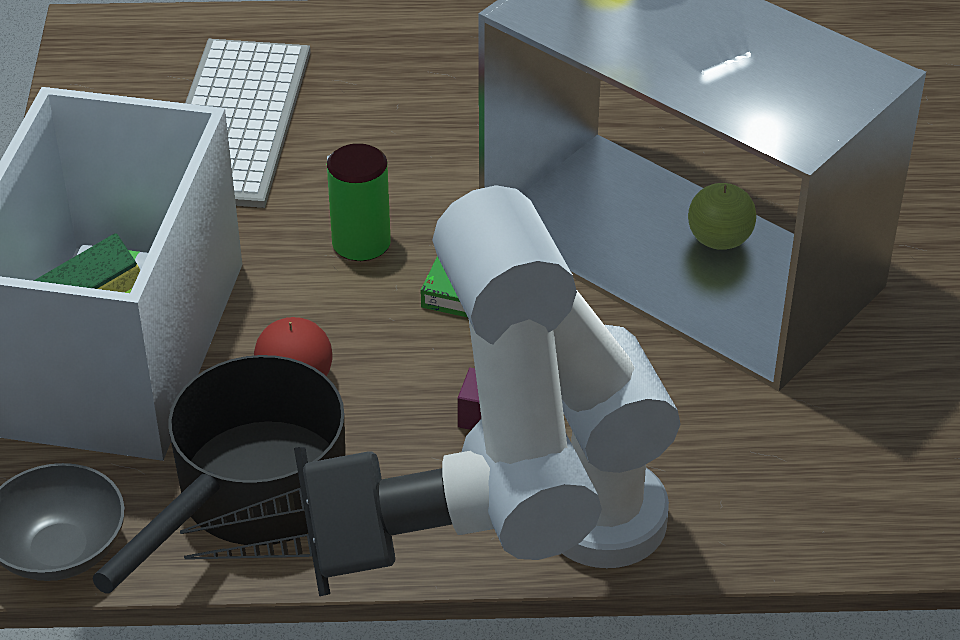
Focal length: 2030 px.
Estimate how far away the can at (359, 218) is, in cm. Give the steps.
True size ≈ 13.2 cm
Opposite edges: (356, 143), (361, 260)
Size in the image = sqrt((361 - 356)^2 + (260 - 143)^2) = 117 px
Depth = focal length * true size / size in the image = 2030 * 13.2 / 117 = 229.0 cm
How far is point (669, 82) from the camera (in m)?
2.024
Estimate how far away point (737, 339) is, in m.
2.168
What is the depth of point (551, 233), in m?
2.291
